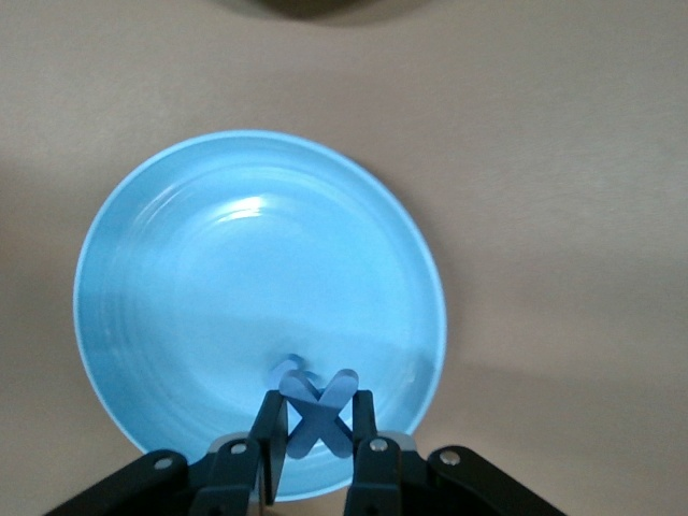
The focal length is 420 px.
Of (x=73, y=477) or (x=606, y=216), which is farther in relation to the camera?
(x=73, y=477)

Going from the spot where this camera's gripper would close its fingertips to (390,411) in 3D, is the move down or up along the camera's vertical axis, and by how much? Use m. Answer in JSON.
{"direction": "down", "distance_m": 0.021}

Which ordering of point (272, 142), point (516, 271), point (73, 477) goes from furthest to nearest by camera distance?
point (73, 477)
point (516, 271)
point (272, 142)

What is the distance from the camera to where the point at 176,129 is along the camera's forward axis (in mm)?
228

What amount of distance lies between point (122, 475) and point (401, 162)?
0.178m

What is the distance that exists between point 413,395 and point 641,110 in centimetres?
18.2

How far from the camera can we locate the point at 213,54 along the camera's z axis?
220mm

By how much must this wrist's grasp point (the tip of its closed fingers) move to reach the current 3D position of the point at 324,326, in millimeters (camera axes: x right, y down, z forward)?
(-1, -23, 65)

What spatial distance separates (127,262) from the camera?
0.230 m

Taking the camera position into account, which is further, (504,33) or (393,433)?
(504,33)

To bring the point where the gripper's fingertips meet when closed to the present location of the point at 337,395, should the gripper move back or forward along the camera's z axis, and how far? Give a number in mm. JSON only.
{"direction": "back", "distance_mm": 19}

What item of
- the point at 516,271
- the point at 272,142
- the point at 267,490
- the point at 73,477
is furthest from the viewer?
the point at 73,477

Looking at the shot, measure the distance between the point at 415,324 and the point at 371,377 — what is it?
4.0cm

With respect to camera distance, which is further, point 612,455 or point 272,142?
point 612,455

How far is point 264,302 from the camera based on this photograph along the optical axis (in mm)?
232

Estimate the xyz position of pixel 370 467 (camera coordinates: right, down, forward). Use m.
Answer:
(0.006, 0.053, 0.106)

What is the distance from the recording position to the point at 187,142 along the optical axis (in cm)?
20.1

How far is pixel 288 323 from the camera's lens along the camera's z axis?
9.12 inches

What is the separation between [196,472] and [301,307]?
0.122 metres

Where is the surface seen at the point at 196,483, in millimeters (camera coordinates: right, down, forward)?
(-39, 59, 108)

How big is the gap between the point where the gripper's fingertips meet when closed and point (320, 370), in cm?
6.9

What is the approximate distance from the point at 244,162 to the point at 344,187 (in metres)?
0.052

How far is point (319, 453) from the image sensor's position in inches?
9.06

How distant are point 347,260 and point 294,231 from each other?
33 mm

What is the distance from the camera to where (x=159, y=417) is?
0.237 meters

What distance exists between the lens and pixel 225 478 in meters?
0.099

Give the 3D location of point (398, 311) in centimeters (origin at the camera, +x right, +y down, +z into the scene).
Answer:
(2.7, 2.7, 21.9)
